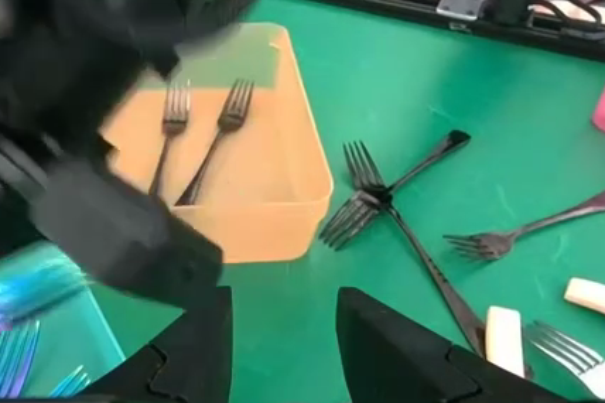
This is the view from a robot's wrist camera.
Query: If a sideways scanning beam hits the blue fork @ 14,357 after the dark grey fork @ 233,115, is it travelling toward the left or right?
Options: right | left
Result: left
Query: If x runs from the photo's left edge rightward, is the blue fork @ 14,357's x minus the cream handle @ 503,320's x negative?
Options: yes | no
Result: yes
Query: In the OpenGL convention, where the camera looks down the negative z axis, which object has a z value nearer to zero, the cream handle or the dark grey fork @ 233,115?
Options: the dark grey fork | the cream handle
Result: the cream handle
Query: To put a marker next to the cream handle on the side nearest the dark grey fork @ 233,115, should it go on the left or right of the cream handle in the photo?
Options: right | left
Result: left
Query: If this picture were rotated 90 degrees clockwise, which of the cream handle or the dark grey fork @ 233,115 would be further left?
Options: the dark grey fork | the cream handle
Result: the cream handle
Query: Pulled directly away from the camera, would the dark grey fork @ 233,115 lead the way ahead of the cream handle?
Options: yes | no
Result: yes
